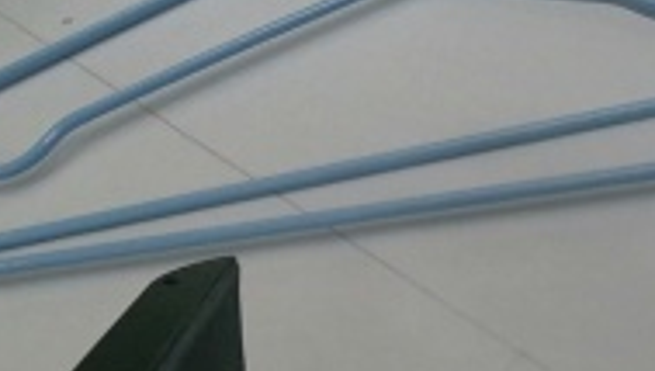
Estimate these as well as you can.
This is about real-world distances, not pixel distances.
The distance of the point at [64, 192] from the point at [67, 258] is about 26 mm.
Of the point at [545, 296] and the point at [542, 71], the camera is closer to the point at [545, 296].
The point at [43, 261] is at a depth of 210 mm.
